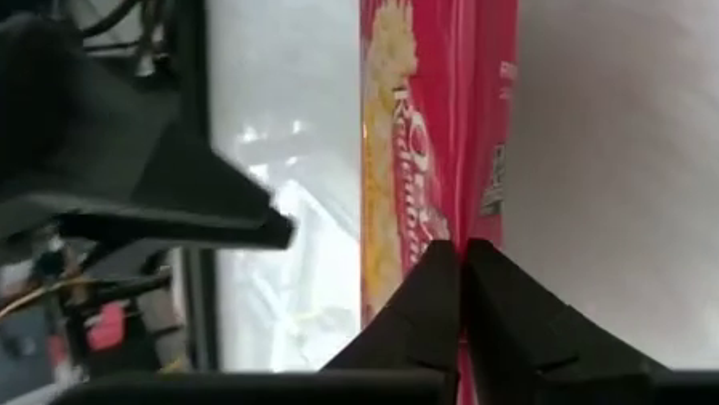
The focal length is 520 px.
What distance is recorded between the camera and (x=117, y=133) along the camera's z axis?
153 mm

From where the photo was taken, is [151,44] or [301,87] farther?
[151,44]

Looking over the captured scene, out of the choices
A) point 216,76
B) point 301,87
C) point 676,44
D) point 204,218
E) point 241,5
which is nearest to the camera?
point 676,44

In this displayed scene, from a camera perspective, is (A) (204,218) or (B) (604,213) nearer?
(B) (604,213)

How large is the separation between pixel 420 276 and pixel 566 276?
0.08 meters

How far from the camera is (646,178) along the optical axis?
119 mm

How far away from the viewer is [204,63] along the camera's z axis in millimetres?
401

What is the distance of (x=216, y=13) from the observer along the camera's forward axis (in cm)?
35.8

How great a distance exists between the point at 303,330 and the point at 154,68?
23.7 centimetres

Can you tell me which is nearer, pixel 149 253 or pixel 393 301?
pixel 393 301

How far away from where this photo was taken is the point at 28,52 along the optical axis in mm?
146

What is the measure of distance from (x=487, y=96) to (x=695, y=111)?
0.164 feet

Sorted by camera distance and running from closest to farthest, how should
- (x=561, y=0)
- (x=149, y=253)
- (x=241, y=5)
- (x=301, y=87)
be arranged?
(x=561, y=0) → (x=149, y=253) → (x=301, y=87) → (x=241, y=5)

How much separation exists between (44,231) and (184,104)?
9.78 inches

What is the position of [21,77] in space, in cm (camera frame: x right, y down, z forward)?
(-8.9, -3.3, 14.6)

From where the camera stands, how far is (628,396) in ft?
0.13

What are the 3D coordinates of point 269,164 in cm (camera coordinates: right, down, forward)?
(-5.4, -2.4, 32.8)

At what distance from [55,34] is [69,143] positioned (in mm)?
30

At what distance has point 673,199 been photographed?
11.4 centimetres

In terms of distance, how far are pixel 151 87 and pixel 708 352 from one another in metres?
0.41

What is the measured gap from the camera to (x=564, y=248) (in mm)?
145

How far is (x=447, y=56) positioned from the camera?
0.10 meters

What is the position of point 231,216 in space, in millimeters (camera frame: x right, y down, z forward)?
(-36, 4, 153)
